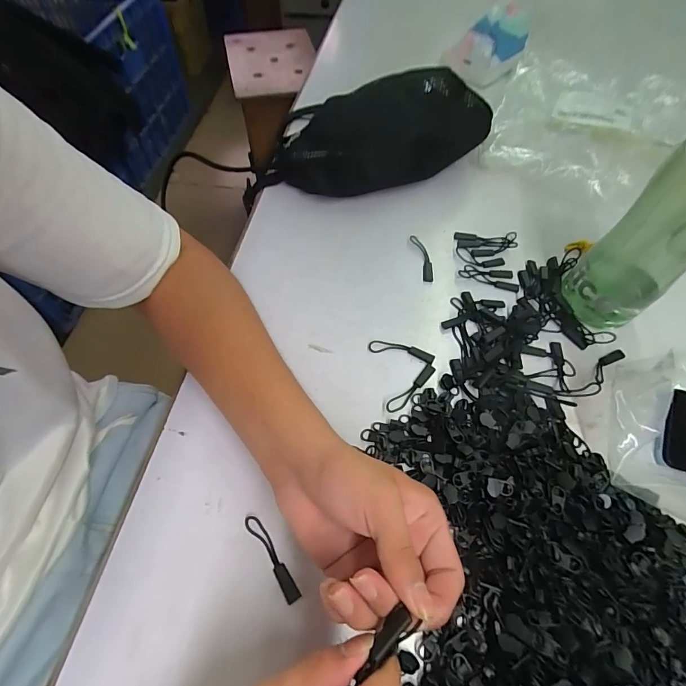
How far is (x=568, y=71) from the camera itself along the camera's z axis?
55.8cm

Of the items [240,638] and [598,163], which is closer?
[240,638]

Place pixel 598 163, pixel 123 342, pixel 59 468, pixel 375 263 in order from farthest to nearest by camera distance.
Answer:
1. pixel 123 342
2. pixel 598 163
3. pixel 375 263
4. pixel 59 468

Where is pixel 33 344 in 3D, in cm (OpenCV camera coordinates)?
(-20.9, 0.1, 25.9)

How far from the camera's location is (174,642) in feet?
0.805

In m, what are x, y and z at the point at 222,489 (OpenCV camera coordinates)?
(-0.091, 0.111, 0.290)

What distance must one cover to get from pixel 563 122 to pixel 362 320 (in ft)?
1.315

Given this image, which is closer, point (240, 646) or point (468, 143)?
point (240, 646)

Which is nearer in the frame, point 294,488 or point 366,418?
point 294,488

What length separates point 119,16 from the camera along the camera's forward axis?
1212 millimetres

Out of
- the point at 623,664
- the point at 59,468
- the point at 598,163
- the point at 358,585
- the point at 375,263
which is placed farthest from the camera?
the point at 598,163

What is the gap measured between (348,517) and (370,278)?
9.73 inches

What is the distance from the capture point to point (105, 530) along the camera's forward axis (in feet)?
1.114

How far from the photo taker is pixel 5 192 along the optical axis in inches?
7.67

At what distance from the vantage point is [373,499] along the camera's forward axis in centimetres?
20.1

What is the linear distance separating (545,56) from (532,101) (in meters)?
0.100

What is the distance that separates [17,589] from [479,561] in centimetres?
33.1

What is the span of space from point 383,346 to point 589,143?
38.3cm

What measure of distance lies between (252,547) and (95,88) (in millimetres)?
1336

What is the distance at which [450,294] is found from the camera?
39.5 centimetres

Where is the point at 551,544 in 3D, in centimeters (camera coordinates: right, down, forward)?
(14.6, 14.1, 26.9)

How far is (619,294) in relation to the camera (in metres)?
0.351

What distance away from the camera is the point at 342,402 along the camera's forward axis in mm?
330
